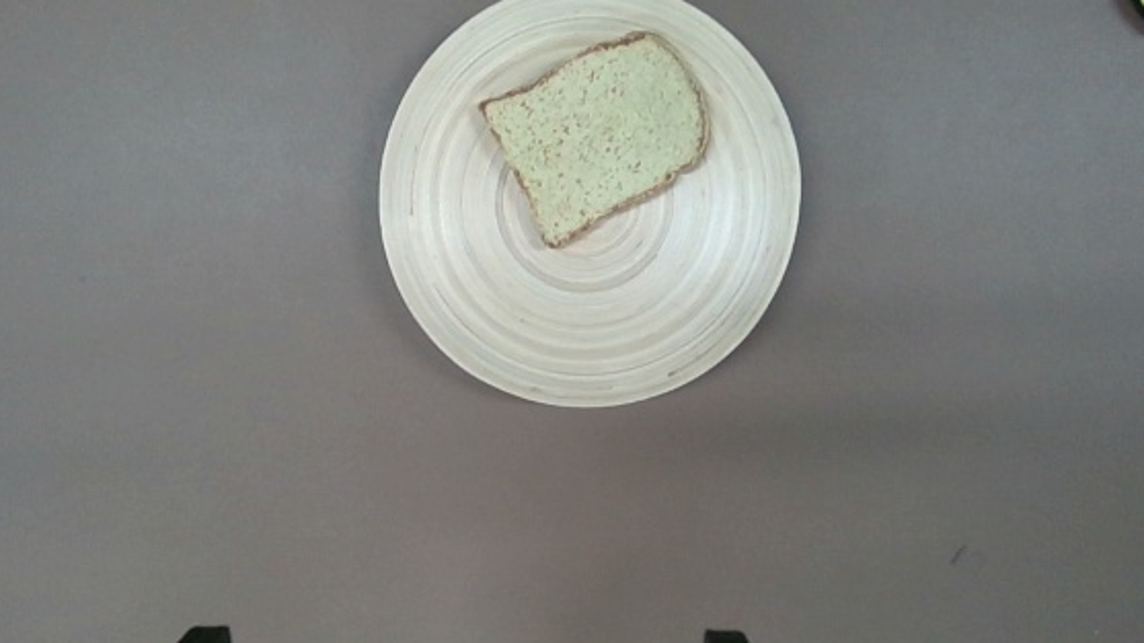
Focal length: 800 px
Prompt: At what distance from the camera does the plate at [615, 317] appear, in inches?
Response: around 24.1 in

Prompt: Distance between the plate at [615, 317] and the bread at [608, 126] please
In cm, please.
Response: around 14.0 cm

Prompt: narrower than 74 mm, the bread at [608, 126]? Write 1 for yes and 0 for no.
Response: 0

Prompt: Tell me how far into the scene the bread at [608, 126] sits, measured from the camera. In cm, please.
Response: around 56.6 cm

